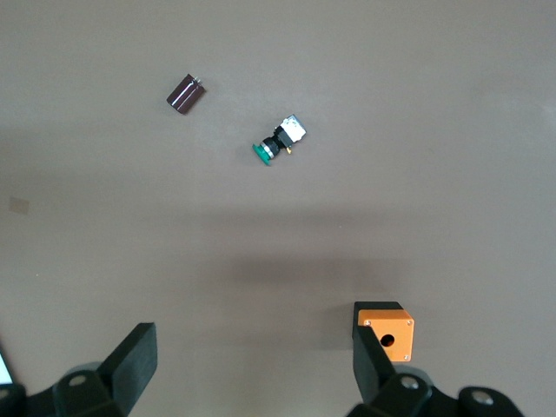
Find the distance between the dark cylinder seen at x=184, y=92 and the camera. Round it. 48 cm.
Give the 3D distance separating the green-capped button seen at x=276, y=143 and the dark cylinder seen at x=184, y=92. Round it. 15 cm.
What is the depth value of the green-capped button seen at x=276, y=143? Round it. 50 cm.
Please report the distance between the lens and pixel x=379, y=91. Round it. 51 cm.
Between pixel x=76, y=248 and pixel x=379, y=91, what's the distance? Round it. 54 cm.
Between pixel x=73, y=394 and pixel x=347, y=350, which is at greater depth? Pixel x=347, y=350.
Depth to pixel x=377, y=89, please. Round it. 51 cm.
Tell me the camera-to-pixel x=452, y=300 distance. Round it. 57 cm.
